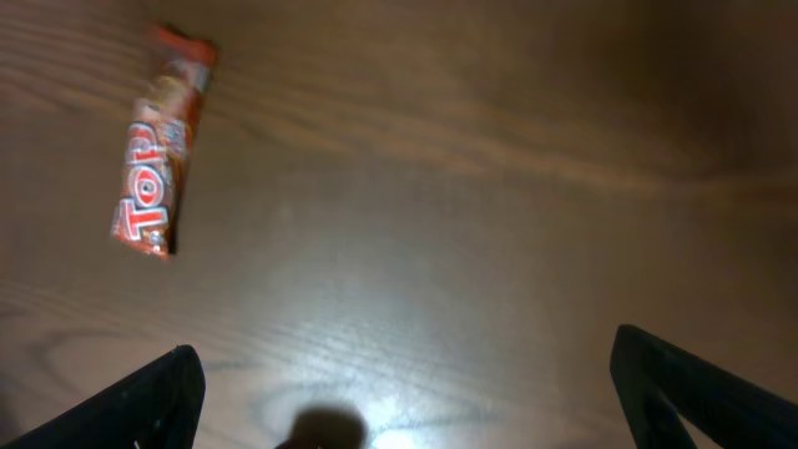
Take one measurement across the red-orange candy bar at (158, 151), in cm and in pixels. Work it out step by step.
Actual size ≈ 17.4 cm
Endpoints: (137, 248), (185, 37)
Apparent size = √((185 - 137)² + (248 - 37)²) = 216 px
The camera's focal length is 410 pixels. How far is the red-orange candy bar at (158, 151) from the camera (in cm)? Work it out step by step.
Depth = focal length × actual size / apparent size = 410 × 17.4 / 216 = 33.0 cm
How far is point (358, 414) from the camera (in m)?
0.323
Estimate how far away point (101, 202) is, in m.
0.343
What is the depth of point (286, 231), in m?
0.325
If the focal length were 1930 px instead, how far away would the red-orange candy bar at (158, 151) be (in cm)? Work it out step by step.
Depth = focal length × actual size / apparent size = 1930 × 17.4 / 216 = 155.5 cm
